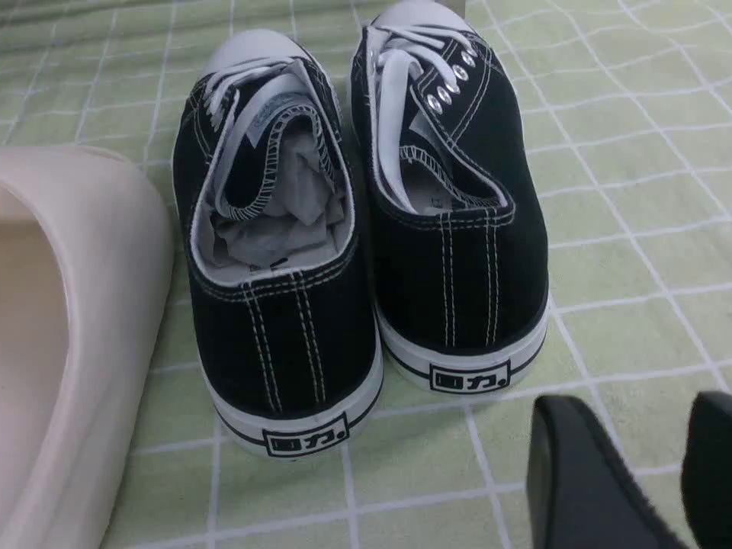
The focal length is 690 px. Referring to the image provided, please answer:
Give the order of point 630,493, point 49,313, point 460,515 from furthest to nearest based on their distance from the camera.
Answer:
1. point 49,313
2. point 460,515
3. point 630,493

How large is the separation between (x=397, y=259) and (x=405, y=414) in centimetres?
6.6

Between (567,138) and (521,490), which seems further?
(567,138)

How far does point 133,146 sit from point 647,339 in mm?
316

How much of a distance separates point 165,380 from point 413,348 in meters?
0.11

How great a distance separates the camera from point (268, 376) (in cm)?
23.8

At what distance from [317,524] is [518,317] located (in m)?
0.10

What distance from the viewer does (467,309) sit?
0.823 feet

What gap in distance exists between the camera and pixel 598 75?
456 millimetres

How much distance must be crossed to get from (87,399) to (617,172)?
289 mm

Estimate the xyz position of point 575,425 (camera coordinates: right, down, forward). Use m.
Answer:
(0.031, 0.023, 0.104)

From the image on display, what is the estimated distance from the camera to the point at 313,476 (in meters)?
0.26

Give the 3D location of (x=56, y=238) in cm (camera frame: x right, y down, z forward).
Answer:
(-11.9, -1.4, 26.2)

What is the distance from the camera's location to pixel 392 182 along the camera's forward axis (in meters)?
0.25

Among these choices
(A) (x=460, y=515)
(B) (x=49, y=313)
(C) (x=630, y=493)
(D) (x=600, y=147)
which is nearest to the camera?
(C) (x=630, y=493)

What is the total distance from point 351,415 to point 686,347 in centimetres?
14.3

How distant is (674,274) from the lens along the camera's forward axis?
321 mm

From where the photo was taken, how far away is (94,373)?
258 mm

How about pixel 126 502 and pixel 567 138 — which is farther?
pixel 567 138

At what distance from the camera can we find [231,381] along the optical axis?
0.24 meters

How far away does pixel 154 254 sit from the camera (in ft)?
1.06

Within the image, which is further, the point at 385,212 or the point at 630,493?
the point at 385,212

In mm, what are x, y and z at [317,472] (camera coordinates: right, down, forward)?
(-18, 74, 258)
